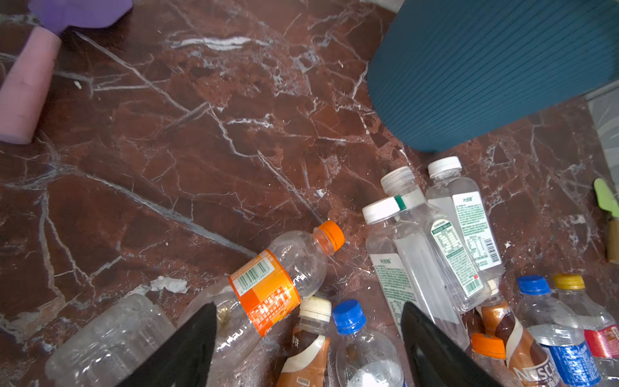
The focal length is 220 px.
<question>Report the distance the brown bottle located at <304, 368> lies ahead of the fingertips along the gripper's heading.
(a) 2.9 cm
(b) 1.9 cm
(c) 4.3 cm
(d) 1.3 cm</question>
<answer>(c)</answer>
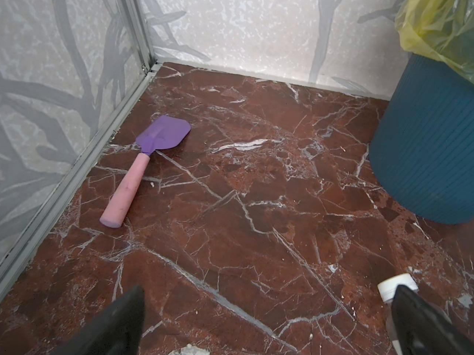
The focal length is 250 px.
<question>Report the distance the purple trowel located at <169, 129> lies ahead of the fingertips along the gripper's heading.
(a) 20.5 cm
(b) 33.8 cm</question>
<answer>(b)</answer>
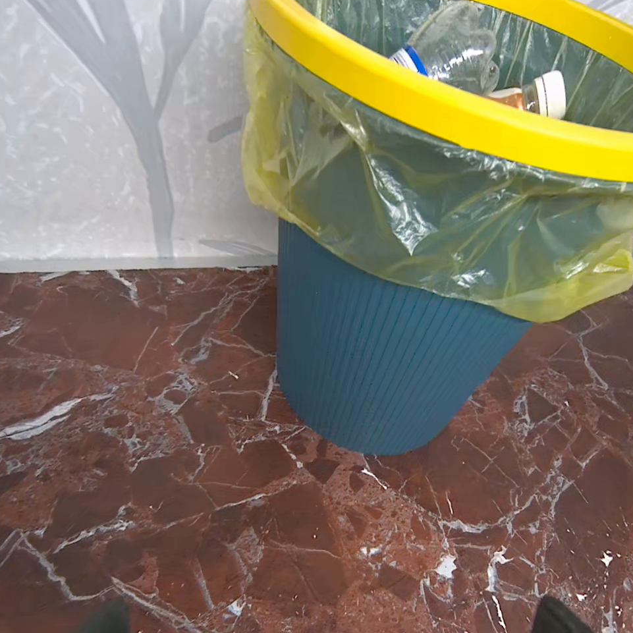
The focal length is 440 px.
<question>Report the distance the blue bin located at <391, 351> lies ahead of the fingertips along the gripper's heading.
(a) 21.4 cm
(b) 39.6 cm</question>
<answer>(a)</answer>
